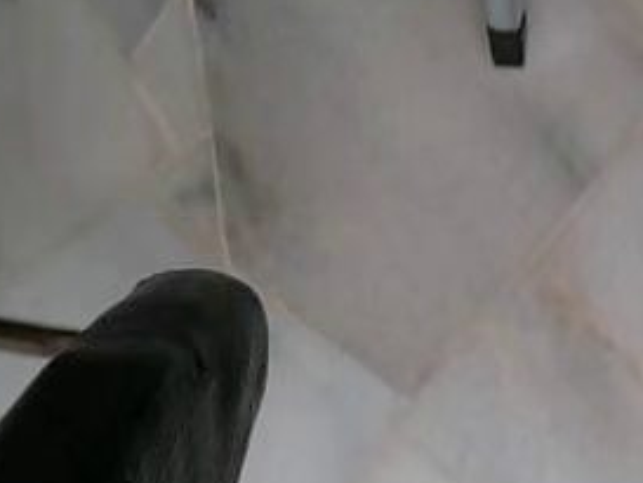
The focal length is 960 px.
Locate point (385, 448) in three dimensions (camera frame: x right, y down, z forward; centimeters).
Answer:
(4.6, 14.7, 67.2)

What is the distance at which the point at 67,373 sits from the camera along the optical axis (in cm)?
8.1

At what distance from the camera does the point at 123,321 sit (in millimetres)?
91

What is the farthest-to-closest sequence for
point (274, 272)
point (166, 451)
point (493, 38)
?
point (274, 272) > point (493, 38) > point (166, 451)

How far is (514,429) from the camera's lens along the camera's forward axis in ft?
2.095

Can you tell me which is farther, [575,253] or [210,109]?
[210,109]

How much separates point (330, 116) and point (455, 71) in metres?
0.094

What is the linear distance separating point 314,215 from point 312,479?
0.189 meters

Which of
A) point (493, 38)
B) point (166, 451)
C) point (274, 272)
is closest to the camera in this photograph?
point (166, 451)

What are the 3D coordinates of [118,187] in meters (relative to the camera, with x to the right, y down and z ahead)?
(-0.144, -0.039, 0.738)

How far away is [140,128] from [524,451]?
14.21 inches

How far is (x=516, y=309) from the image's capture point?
635 mm

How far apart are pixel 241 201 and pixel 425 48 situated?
0.171m

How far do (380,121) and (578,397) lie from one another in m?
0.233

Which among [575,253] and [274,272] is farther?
[274,272]

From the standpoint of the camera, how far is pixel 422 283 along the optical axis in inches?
25.88

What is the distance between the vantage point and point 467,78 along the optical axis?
640 millimetres

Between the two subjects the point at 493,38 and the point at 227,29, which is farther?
the point at 227,29

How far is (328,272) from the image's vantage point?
0.682 metres

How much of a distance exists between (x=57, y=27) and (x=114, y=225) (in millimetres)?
152

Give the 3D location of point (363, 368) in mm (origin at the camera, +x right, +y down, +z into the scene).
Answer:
(31, 90, 675)

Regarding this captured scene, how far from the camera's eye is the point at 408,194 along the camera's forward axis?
2.159 feet

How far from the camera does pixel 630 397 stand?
2.004 feet
